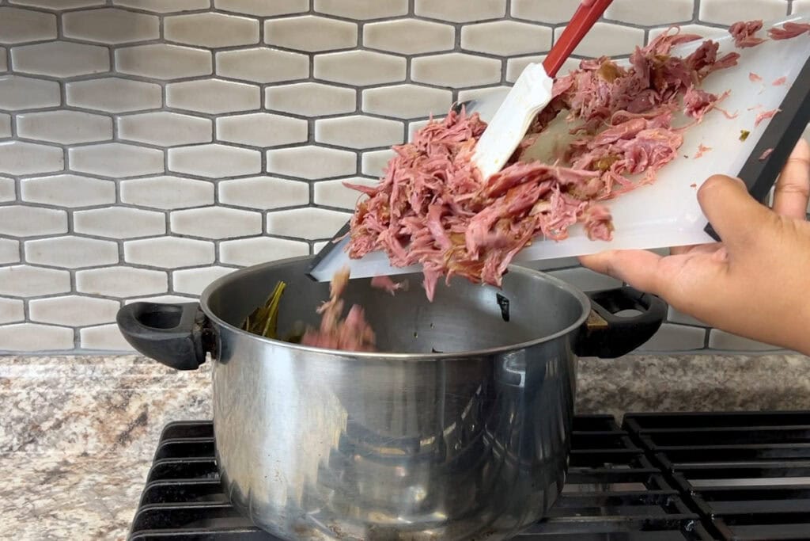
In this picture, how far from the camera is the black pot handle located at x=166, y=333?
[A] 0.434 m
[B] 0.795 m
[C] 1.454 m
B
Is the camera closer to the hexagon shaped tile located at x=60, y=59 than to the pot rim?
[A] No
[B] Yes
A
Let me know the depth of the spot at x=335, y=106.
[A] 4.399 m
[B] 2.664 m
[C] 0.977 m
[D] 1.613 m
C
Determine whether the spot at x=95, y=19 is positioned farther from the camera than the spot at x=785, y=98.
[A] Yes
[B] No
A
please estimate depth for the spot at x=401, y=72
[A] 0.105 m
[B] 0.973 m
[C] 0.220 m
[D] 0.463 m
B
